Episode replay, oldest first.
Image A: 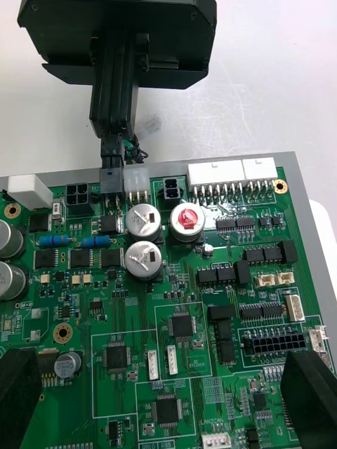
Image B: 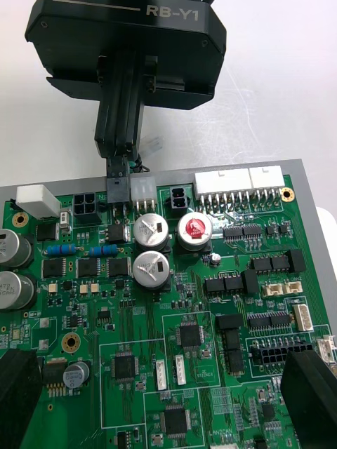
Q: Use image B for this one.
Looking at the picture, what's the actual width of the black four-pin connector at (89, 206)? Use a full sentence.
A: The physical width of the black four-pin connector at (89, 206) comes out to 1.3 cm.
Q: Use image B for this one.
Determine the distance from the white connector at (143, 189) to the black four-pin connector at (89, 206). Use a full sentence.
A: The distance of the white connector at (143, 189) from the black four-pin connector at (89, 206) is about 3.1 cm.
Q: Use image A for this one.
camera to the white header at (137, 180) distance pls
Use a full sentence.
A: Looking through the camera, the white header at (137, 180) is about 15.2 cm away.
